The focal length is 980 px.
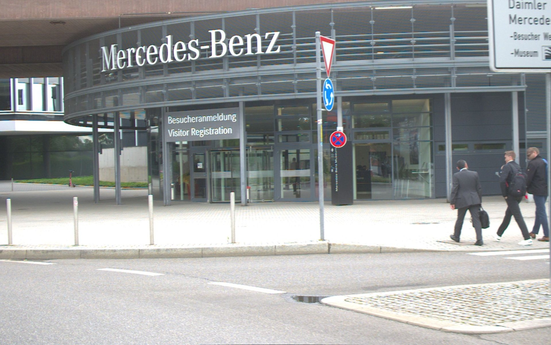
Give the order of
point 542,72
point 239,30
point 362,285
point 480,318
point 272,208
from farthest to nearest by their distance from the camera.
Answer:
point 239,30
point 272,208
point 362,285
point 542,72
point 480,318

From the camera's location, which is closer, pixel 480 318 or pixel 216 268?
pixel 480 318

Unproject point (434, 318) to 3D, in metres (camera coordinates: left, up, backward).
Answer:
(-1.62, -1.49, -9.90)

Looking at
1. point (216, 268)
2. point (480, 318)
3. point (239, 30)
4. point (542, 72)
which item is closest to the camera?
point (480, 318)

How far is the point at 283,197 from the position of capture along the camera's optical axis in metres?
40.2

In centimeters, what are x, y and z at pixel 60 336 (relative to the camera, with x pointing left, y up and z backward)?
(194, -152, -896)

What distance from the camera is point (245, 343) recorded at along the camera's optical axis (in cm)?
862

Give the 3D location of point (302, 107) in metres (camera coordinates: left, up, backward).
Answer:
(-1.20, 2.55, -41.03)

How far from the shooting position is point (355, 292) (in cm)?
1215

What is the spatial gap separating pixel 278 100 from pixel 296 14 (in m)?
3.63

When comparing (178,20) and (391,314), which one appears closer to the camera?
(391,314)

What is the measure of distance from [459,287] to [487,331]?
3.40 metres

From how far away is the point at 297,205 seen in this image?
36.3 metres

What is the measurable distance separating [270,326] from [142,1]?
105 feet

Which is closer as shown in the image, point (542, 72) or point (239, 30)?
point (542, 72)

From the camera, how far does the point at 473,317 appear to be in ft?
32.1

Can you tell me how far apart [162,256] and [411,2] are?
2032 centimetres

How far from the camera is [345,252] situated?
54.9 feet

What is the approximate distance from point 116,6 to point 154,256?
25046 mm

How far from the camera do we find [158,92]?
3854cm

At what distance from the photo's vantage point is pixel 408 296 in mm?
11425

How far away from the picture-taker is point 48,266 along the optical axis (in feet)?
53.5

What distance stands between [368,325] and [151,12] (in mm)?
32198
